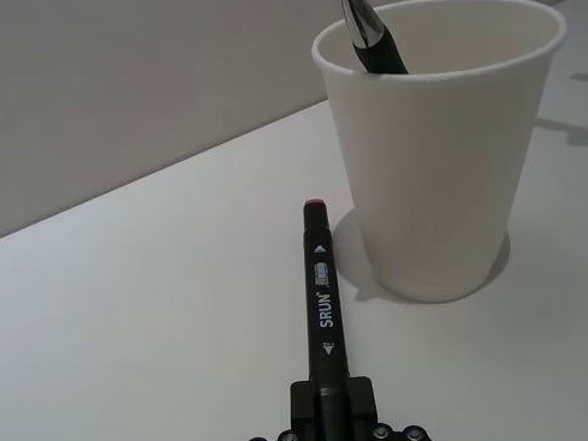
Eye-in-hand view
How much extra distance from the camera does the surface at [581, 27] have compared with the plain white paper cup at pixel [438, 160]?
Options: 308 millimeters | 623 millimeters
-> 308 millimeters
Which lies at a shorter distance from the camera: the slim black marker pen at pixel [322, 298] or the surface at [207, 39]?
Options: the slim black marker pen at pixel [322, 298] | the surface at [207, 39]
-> the slim black marker pen at pixel [322, 298]
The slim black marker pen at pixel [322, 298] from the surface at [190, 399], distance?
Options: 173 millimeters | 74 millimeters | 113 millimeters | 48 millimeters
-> 74 millimeters
